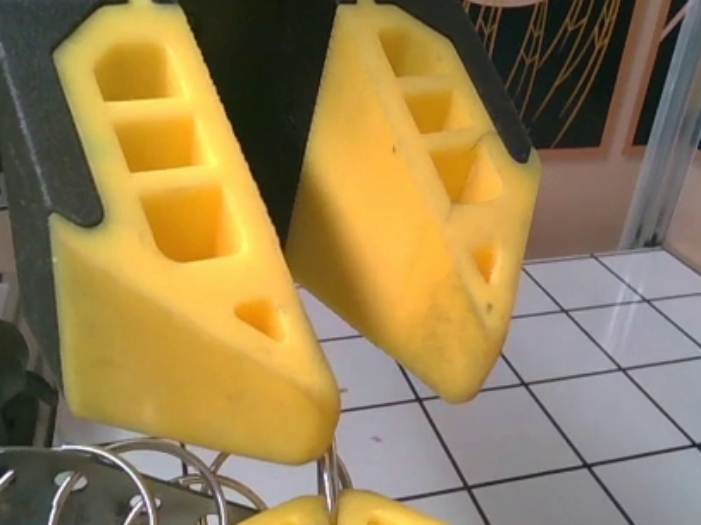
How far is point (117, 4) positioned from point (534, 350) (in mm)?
613

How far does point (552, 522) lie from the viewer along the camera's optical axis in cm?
47.6

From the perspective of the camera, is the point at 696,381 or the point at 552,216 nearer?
the point at 696,381

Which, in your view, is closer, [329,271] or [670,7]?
[329,271]

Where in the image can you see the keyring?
(331, 482)

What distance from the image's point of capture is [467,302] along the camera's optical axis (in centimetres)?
9.5

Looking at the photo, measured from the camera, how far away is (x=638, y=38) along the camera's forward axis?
2.613ft

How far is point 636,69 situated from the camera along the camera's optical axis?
816mm

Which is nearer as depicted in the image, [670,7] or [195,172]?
[195,172]

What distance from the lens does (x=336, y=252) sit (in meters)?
0.125

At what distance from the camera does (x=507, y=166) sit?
4.26 inches

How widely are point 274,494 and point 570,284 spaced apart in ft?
1.434

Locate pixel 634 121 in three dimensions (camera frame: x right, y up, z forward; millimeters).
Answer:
(347, 172, 850)

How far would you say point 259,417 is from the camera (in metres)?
0.081

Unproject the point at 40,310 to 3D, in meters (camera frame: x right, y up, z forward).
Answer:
(-0.043, -0.007, 0.092)

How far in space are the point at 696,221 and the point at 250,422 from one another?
895 millimetres

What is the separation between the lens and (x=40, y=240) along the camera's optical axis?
3.14 inches
